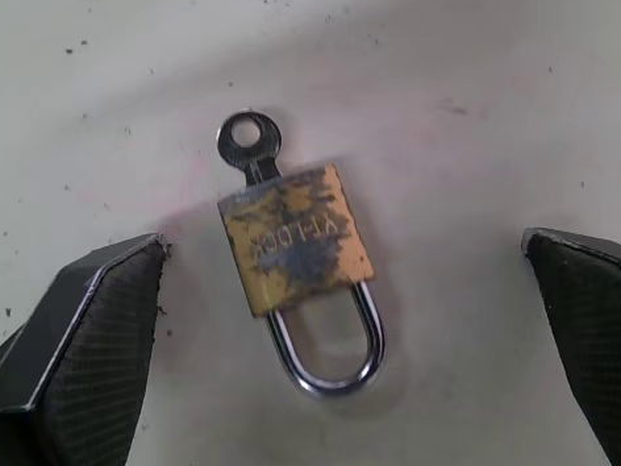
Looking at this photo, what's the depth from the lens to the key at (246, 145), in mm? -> Roughly 108mm.
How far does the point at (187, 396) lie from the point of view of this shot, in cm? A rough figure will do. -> Depth: 9cm.
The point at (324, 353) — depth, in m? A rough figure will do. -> It's 0.10m away.
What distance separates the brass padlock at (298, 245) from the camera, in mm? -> Somewhere near 96mm.
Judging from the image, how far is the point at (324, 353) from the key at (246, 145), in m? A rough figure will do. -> About 0.04m, straight-line.
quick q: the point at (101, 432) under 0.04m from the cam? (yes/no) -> no
